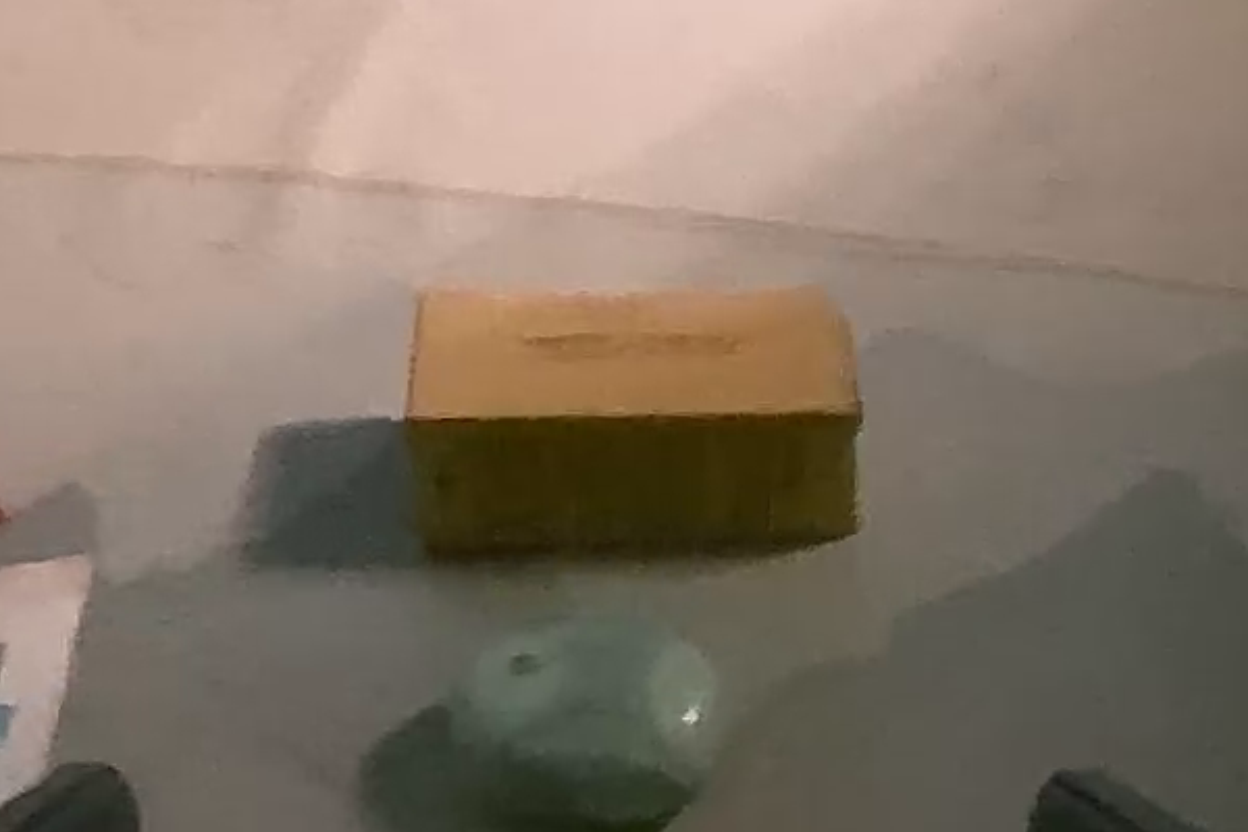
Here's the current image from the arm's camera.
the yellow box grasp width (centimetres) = 4.1
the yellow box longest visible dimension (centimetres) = 6.9
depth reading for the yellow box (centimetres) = 23.3
